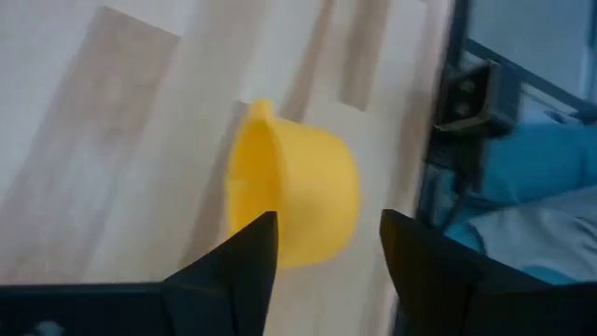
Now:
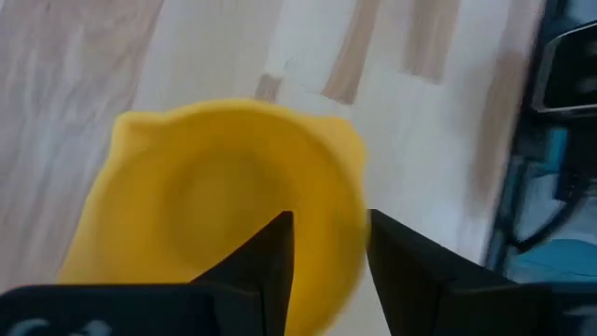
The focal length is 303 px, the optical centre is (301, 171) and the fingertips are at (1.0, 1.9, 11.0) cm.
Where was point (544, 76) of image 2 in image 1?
[443, 105]
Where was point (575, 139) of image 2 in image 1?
[464, 149]
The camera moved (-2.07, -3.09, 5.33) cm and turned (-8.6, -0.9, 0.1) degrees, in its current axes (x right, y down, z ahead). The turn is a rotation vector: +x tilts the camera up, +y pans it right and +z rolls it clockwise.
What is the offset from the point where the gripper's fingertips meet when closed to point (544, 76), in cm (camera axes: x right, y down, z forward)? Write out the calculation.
Match in image 1: (443, 105)
Lens distortion: small
Without the rotation = (443, 105) rotated by (8.6, 0.9, -0.1) degrees = (455, 54)
Shift in x = 455 − 544 = -89 px
Pixels from centre = 455 − 301 = 154 px
Depth = (focal length × move right − pixels from centre × move ahead) ÷ shift = (303 × (-2.07) − 154 × 5.33) ÷ (-89) = (-627.21 − 820.82) ÷ (-89) = -1448.03 ÷ (-89) = 16.3 cm
Right of the camera ≈ 13.3 cm
Down from the camera ≈ -5.2 cm
From the fingertips = (right, down, depth) − fingertips = (13.3, -5.2, 16.3) − (1.0, 1.9, 11.0) = (12.3, -7.1, 5.3) cm
If I closed now, would that point be between the fingertips? no
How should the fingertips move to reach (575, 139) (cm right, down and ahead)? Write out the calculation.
Match in image 1: (464, 149)
Lens distortion: small
Without the rotation = (464, 149) rotated by (8.6, 0.9, -0.1) degrees = (474, 102)
Shift in x = 474 − 575 = -101 px
Pixels from centre = 474 − 301 = 173 px
Depth = (focal length × move right − pixels from centre × move ahead) ÷ shift = (303 × (-2.07) − 173 × 5.33) ÷ (-101) = (-627.21 − 922.09) ÷ (-101) = -1549.3 ÷ (-101) = 15.3 cm
Right of the camera ≈ 14.0 cm
Down from the camera ≈ -1.6 cm
From the fingertips = (right, down, depth) − fingertips = (14.0, -1.6, 15.3) − (1.0, 1.9, 11.0) = (13.0, -3.5, 4.3) cm
If I closed now, would that point be between the fingertips? no
